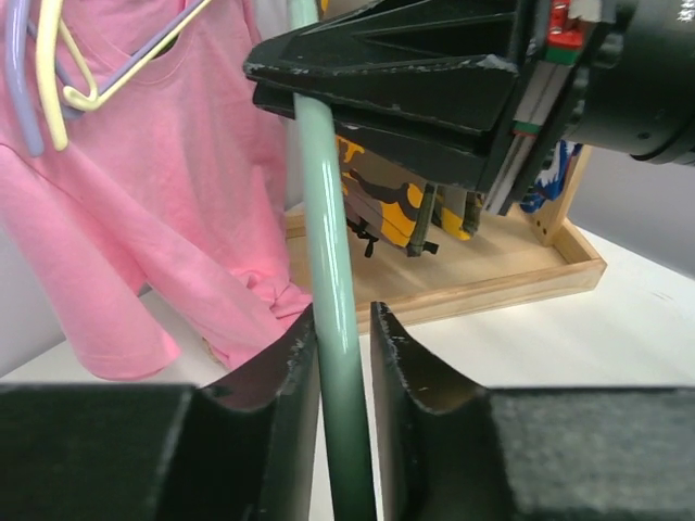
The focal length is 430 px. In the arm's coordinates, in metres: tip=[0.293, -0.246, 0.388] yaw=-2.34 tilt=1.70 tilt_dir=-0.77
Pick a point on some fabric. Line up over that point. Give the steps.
Fabric: pixel (163, 195)
Going straight down, the gripper lands at: (344, 305)
Gap right in the picture ≈ -0.188 m
Gap up in the picture ≈ 0.251 m
Picture right, in the arm's axes = (cos(yaw), sin(yaw)) = (cos(-2.34), sin(-2.34)) = (-0.696, -0.718)
Picture up, in the arm's axes = (-sin(yaw), cos(yaw)) = (0.718, -0.696)
Move = gap right * picture right + gap up * picture up = -0.188 * (-0.696, -0.718) + 0.251 * (0.718, -0.696) = (0.311, -0.040) m
Target = tip + move = (0.293, -0.246) + (0.311, -0.040) = (0.604, -0.286) m
Distance to move = sqrt(0.311^2 + (-0.040)^2) = 0.314 m
Lined up already (within 0.02 m)? 0.314 >= 0.02, so no
